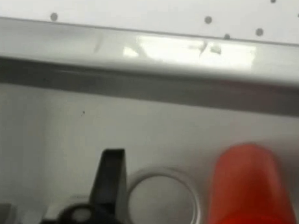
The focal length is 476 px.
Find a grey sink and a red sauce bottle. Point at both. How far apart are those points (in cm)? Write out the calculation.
Grey sink: at (36, 37), depth ≈ 16.9 cm
Red sauce bottle: at (253, 207), depth ≈ 14.3 cm
Difference across the image ≈ 9.2 cm
Depth difference = 16.9 - 14.3 = 2.6 cm
Total distance = √(difference across the image² + depth difference²) = √(9.2² + 2.6²) = 9.6 cm
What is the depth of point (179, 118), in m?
0.219
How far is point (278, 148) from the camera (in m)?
0.212
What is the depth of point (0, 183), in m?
0.240
